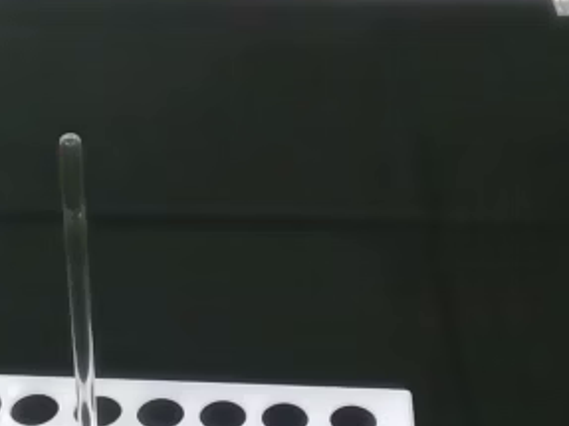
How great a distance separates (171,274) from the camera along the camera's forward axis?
759 millimetres

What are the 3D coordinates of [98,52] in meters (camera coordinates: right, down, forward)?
(-0.147, -0.126, 0.967)

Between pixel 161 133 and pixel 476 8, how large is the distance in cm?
33.3

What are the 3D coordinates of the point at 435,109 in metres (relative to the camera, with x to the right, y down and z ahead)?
(0.115, -0.079, 0.928)

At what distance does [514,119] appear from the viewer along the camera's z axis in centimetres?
92.4

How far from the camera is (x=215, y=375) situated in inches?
27.20

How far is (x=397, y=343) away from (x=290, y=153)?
0.205 metres

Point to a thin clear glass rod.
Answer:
(80, 316)

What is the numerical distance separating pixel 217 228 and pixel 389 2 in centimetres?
35.1

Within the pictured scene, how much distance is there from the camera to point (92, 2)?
1031 millimetres

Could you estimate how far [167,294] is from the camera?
744mm

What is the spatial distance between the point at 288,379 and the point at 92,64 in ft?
1.213

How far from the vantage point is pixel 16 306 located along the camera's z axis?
2.392 ft

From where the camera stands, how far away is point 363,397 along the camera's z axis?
1.841 ft

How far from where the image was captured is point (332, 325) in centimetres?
72.9

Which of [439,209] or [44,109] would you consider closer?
[439,209]

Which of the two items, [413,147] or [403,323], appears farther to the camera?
[413,147]

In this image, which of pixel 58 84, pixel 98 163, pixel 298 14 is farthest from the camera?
pixel 298 14
